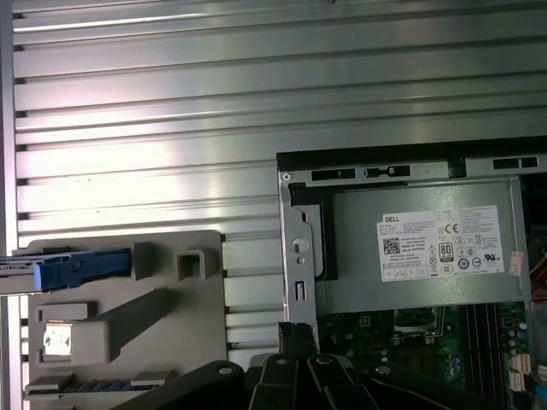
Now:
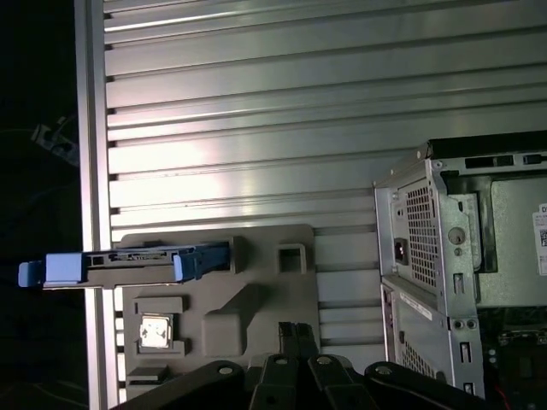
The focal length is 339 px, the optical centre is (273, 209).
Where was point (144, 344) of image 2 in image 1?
[47, 352]
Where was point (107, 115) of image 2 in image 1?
[15, 118]
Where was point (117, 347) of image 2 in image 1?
[22, 356]
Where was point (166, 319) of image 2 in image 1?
[70, 325]
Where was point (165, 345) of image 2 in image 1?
[69, 353]
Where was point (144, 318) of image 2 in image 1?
[48, 325]
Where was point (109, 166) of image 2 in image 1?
[17, 170]
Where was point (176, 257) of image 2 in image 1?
[37, 267]
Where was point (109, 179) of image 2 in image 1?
[18, 184]
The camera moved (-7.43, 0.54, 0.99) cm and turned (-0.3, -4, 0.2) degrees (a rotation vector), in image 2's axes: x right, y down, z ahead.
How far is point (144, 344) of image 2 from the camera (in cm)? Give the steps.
Same point in image 1: (47, 352)
Lens distortion: small
Corrected for the turn = (47, 352) rotated by (0.3, 4, -0.2) degrees = (81, 345)
Shift in x = 81 − 144 = -63 px
Pixels from centre = 81 − 273 = -192 px
Depth = (focal length × move right − pixels from centre × move ahead) / shift = (339 × (-7.43) − (-192) × 0.99) / (-63) = (-2518.77 − (-190.08)) / (-63) = -2328.69 / (-63) = 37.0 cm
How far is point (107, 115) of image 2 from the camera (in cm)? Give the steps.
Same point in image 1: (15, 118)
Lens distortion: small
Corrected for the turn = (15, 118) rotated by (0.3, 4, -0.2) degrees = (50, 121)
Shift in x = 50 − 107 = -57 px
Pixels from centre = 50 − 273 = -223 px
Depth = (focal length × move right − pixels from centre × move ahead) / shift = (339 × (-7.43) − (-223) × 0.99) / (-57) = (-2518.77 − (-220.77)) / (-57) = -2298 / (-57) = 40.3 cm
